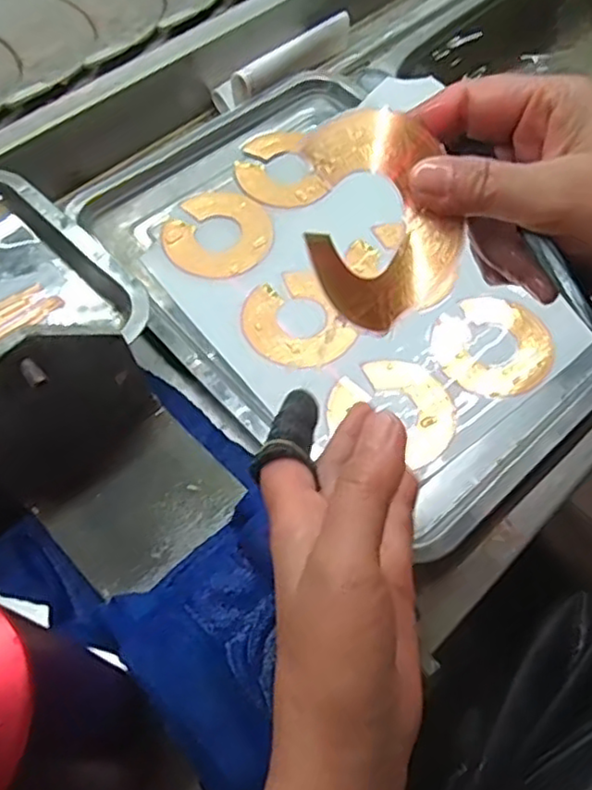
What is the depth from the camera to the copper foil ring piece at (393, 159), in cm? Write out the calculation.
Edge pixels: (381, 109), (381, 333)
True span parallel to the image plane ≈ 9.7 cm
Span in the image = 333 − 109 = 224 px
Focal length ≈ 660 px
Distance from the camera = focal length × true span ÷ span in the image = 660 × 9.7 ÷ 224 = 28.6 cm
